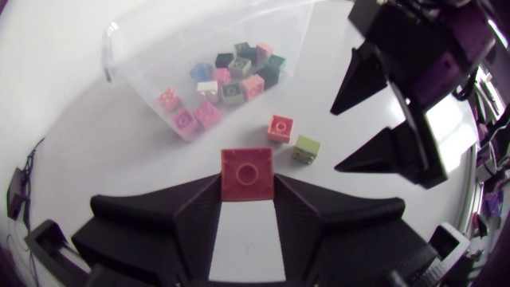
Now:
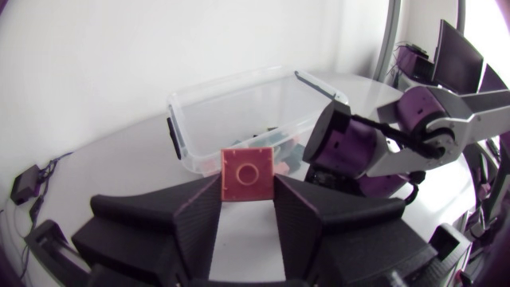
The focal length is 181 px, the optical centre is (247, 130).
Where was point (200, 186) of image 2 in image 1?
on the gripper
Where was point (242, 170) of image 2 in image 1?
moved
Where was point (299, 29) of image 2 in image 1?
out of view
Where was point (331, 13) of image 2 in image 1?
out of view
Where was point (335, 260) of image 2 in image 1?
on the gripper
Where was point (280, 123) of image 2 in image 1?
[249, 37]
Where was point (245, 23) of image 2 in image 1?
out of view
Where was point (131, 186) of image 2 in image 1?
[93, 147]
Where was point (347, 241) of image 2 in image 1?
on the gripper
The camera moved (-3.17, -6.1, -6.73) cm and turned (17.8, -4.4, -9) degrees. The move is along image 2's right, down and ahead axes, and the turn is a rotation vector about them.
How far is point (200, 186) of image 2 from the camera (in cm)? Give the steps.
Match in image 1: it moves with the camera, so can't triangulate
Estimated depth ≈ 7.5 cm
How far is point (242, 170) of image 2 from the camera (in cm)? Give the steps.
Match in image 1: it moved, so can't triangulate
Estimated depth ≈ 10.4 cm
